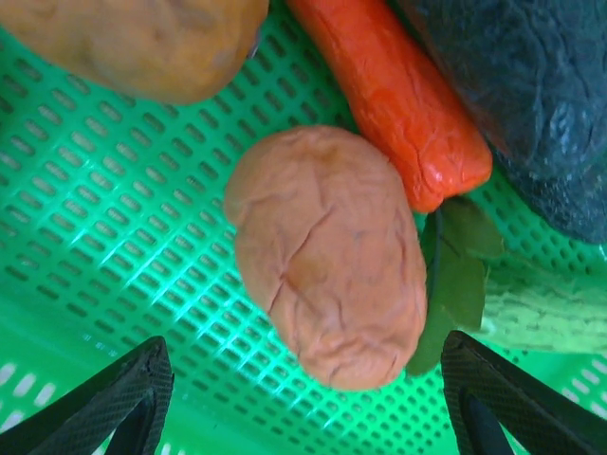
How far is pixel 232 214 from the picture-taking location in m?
0.105

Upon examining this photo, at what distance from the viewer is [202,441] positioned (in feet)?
0.517

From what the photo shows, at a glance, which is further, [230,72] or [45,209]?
[45,209]

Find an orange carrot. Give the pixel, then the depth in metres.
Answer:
(389, 105), 0.107 metres

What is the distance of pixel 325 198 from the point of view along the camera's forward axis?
9.5cm

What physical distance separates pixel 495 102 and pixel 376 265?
51 mm

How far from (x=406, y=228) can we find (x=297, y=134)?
0.041 m

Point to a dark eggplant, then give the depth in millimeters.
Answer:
(531, 95), 86 millimeters

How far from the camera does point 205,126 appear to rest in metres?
0.127

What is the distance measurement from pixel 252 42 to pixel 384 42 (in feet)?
0.122

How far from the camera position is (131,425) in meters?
0.081

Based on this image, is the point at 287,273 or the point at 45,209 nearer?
the point at 287,273

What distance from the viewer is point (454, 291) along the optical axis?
12.6 cm

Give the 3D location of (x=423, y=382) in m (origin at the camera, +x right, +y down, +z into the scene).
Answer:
(0.063, 0.080, 0.187)

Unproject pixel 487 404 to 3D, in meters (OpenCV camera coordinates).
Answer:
(0.039, 0.037, 0.076)

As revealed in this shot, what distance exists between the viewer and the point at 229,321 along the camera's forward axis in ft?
0.499

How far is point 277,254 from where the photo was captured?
9.6 cm

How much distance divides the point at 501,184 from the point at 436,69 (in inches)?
3.04

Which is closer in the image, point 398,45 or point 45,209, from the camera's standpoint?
point 398,45

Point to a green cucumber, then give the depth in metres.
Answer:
(550,307), 0.145 metres
